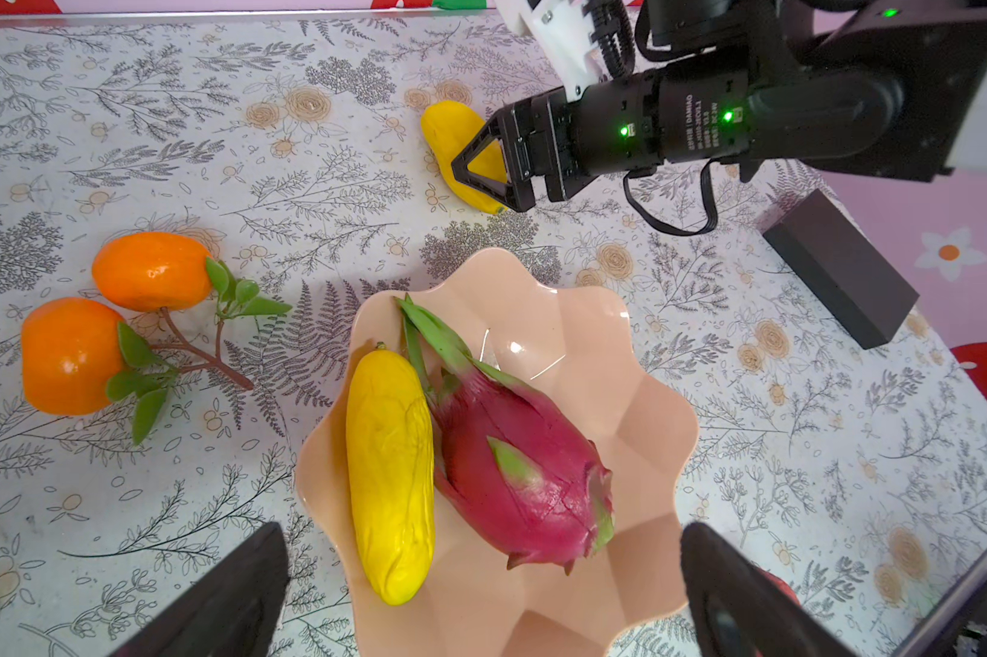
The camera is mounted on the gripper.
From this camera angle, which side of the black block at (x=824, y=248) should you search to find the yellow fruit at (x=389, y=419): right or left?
Left

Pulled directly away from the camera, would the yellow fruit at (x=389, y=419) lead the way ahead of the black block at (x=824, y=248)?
No

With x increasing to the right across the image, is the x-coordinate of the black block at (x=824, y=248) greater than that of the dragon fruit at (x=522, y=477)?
Yes

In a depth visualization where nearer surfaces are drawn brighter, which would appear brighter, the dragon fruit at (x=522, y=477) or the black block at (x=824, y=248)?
The dragon fruit

